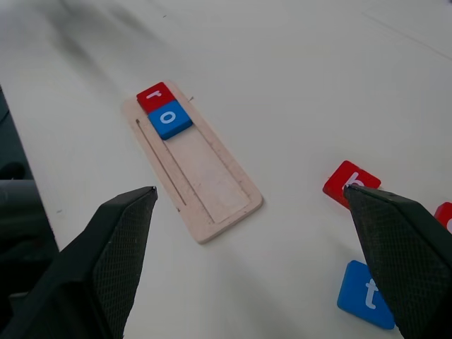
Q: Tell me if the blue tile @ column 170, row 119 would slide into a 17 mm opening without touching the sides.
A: nope
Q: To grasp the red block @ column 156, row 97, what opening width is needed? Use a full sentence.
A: The red block @ column 156, row 97 measures 31 mm across.
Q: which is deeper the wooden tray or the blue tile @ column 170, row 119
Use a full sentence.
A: Out of the wooden tray and the blue tile @ column 170, row 119, the one further from the camera is the blue tile.
